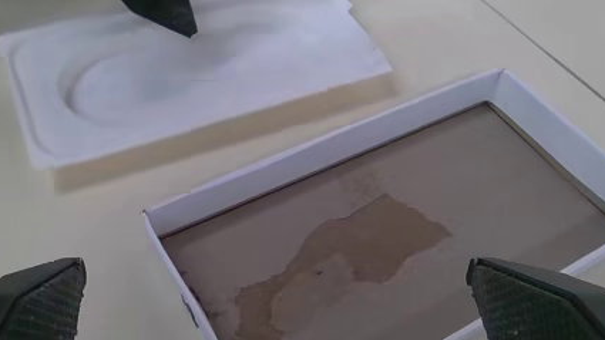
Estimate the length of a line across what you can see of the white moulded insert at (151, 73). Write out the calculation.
Real size ≈ 18.2 cm
Endpoints: (15, 104), (361, 27)
Size in the image = √((361 − 15)² + (104 − 27)²) = 354 px
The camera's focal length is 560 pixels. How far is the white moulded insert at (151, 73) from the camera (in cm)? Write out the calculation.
Depth = focal length × real size ÷ size in the image = 560 × 18.2 ÷ 354 = 28.8 cm
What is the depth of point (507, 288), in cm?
9.0
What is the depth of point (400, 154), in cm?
25.1
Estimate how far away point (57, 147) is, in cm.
24.8
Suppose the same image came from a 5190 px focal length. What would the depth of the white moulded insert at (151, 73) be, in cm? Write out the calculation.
Depth = focal length × real size ÷ size in the image = 5190 × 18.2 ÷ 354 = 266.8 cm
